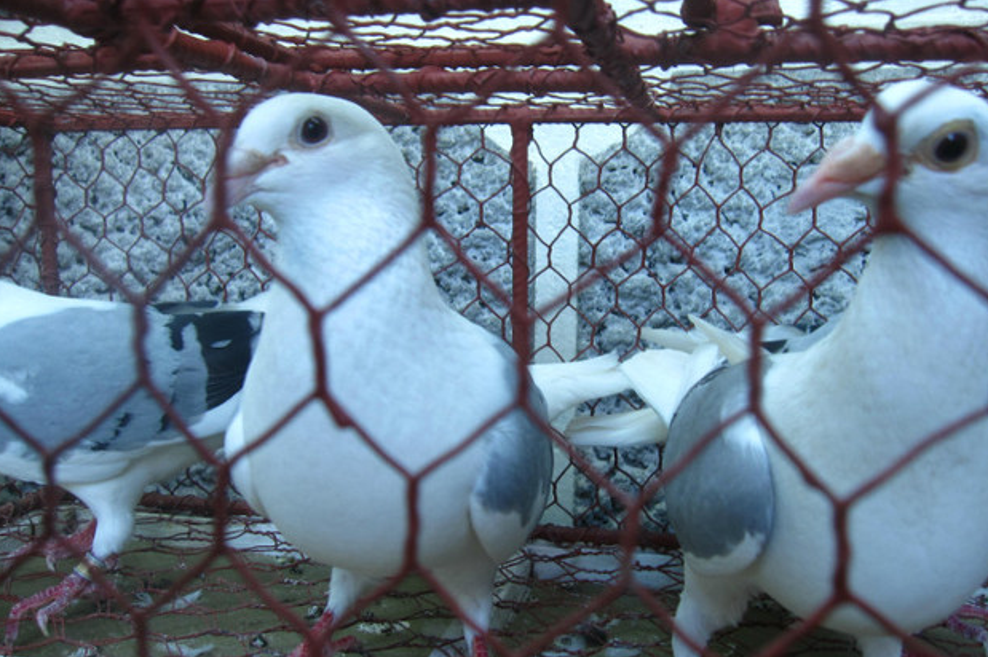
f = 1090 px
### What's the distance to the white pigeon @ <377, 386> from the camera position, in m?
I'd estimate 0.410 m.

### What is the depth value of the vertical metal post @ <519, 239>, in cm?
It's 62.1 cm away.

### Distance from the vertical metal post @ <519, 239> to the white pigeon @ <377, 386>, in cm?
approx 23.2 cm

